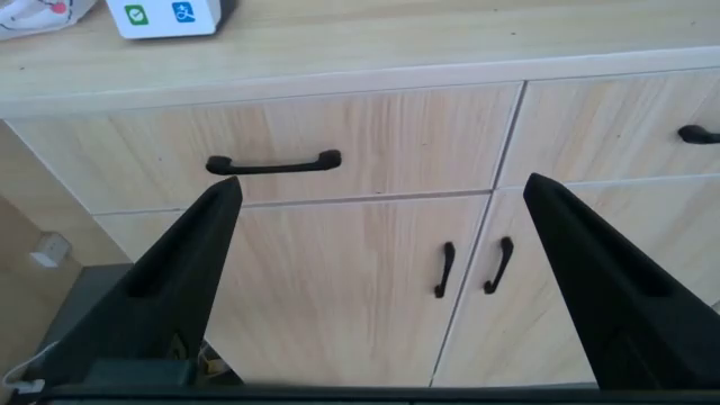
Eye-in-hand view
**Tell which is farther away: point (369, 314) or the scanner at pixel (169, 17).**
point (369, 314)

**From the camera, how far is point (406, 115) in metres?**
0.340m

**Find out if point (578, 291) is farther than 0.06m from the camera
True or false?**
true

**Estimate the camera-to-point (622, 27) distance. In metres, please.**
0.340m

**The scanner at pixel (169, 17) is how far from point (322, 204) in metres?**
0.240m

